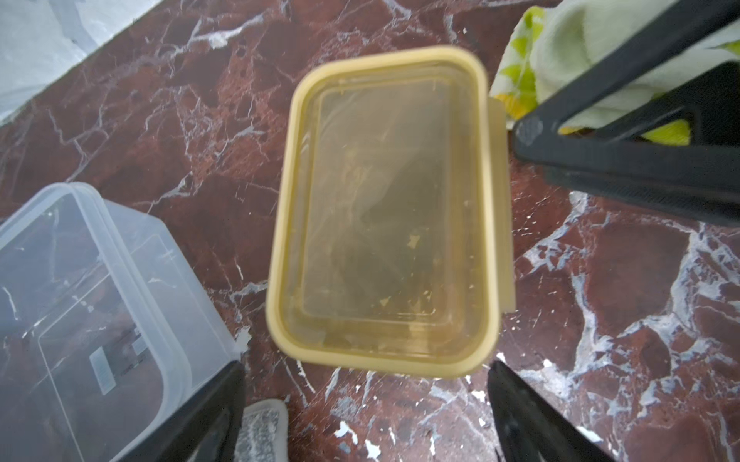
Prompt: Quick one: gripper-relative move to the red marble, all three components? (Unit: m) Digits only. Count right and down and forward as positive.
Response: (-0.212, -0.061, 0.224)

